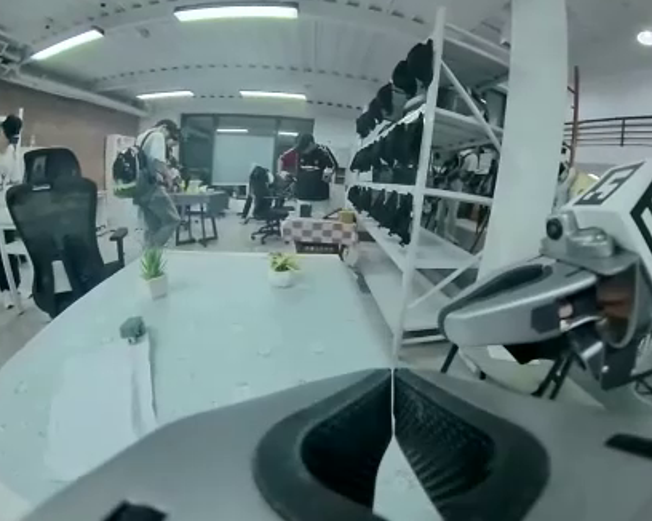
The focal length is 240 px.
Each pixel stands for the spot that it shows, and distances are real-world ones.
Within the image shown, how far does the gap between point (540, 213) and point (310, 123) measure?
190.30 inches

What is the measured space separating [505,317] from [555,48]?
1.625 meters

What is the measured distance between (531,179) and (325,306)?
119.0 centimetres

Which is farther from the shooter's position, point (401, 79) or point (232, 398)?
point (401, 79)

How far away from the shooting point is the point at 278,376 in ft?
1.064

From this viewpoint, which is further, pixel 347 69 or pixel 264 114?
pixel 264 114

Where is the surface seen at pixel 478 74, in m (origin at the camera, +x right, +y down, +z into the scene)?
(0.932, -1.246, 1.112)

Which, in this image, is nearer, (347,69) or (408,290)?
(408,290)

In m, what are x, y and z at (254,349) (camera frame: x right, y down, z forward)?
(-0.115, 0.139, 0.378)

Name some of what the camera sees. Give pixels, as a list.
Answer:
- stapler [130,328]
- paper [98,398]

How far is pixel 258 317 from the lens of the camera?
18.31 inches

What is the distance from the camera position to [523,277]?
0.496 ft

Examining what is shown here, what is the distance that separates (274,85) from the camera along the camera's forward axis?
162.78 inches

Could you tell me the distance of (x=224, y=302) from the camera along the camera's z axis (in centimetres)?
50.9

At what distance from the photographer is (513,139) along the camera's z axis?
3.012 feet

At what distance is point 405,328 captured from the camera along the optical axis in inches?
55.00

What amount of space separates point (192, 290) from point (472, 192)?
1.465m

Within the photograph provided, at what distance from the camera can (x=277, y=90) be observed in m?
4.186
